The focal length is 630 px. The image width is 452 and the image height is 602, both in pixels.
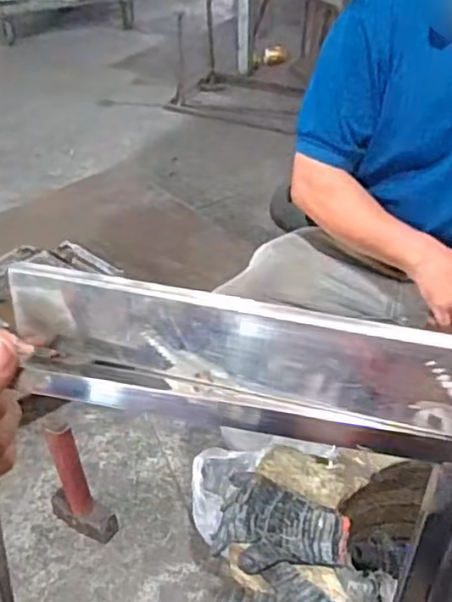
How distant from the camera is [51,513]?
123.6 centimetres

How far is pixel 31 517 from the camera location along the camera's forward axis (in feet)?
4.05

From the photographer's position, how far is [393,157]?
1.03m

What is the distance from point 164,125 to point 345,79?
1881 millimetres

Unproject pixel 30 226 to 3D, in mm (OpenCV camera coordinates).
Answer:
(-565, -194, 1863)

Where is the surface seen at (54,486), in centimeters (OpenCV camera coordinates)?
(-37.0, 39.9, 128.2)

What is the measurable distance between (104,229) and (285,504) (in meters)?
1.25

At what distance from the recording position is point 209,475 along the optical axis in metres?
1.12

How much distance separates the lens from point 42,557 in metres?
1.15

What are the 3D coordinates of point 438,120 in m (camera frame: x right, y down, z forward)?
(0.297, -0.239, 0.999)

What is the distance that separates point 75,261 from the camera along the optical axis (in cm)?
164.0

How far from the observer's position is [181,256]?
1828 millimetres

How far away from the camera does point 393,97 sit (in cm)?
100.7

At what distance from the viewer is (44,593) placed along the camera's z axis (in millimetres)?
1084
